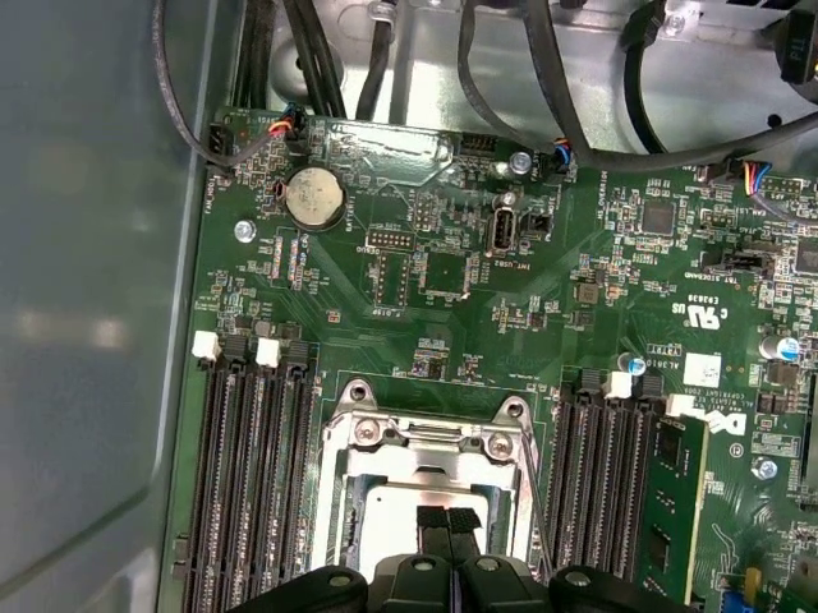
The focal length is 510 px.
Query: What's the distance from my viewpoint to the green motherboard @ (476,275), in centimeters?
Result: 18.0 cm.
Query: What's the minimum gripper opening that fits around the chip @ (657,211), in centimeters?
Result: 1.1 cm.
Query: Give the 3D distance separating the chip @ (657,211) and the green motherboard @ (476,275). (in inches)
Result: 2.7 in.
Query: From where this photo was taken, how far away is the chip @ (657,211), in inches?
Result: 7.1 in.
